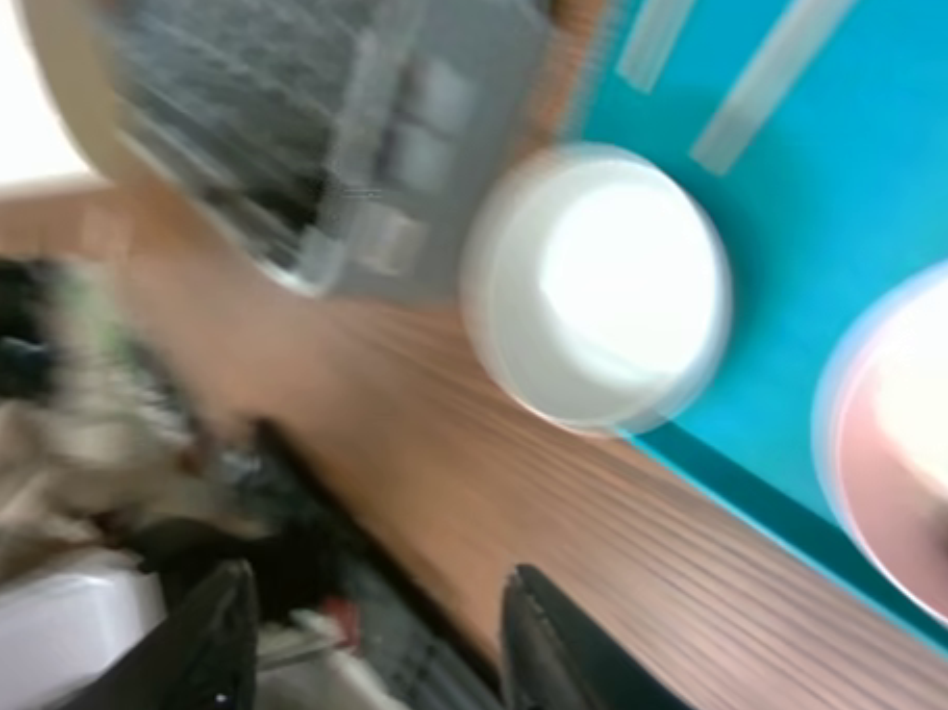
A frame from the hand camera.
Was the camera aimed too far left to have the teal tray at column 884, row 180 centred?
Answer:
Yes
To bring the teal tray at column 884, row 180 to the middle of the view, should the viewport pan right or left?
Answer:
Right
